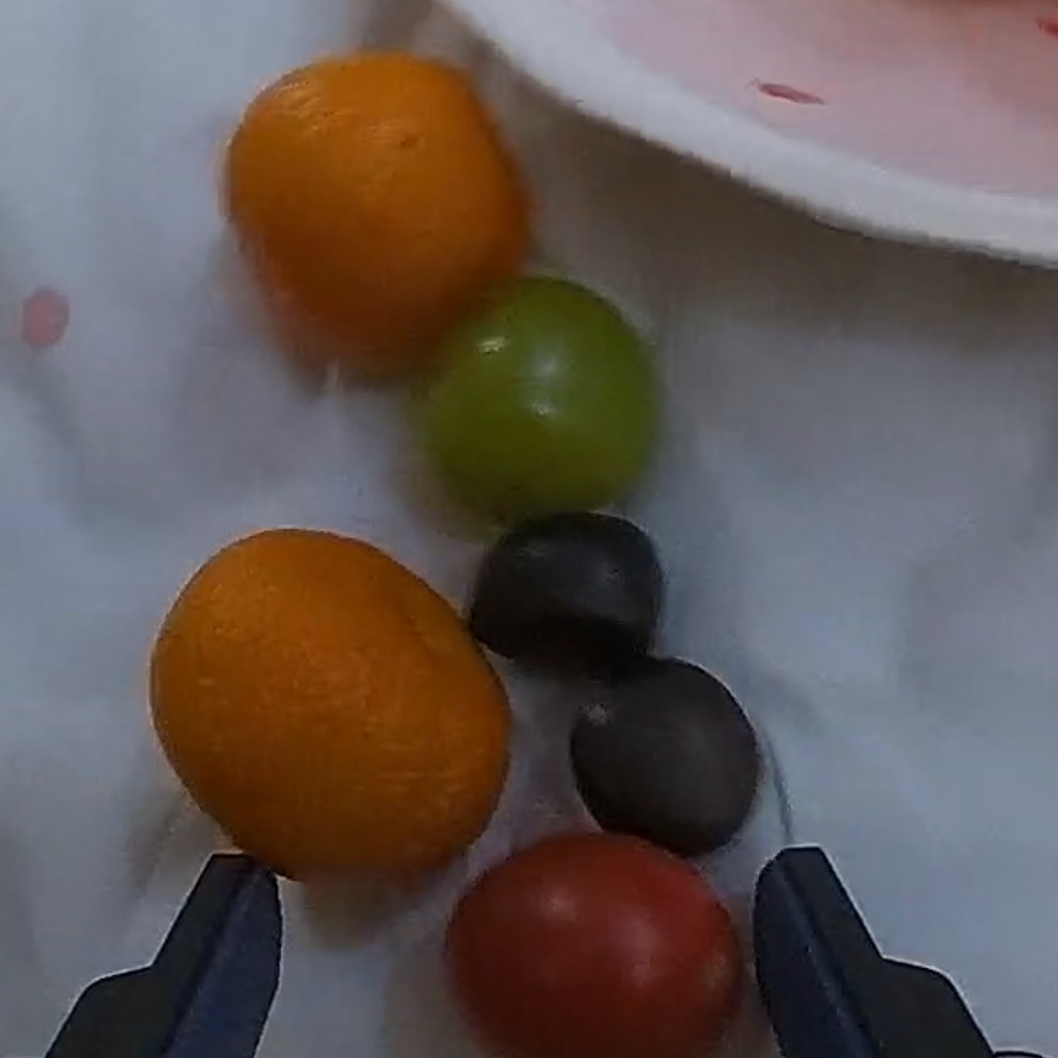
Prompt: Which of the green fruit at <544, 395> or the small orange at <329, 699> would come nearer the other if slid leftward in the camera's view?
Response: The green fruit.

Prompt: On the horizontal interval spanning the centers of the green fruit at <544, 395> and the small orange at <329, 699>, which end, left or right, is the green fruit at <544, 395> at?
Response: Right.

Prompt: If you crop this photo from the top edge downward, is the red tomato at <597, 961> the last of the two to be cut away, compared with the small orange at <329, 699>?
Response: Yes.

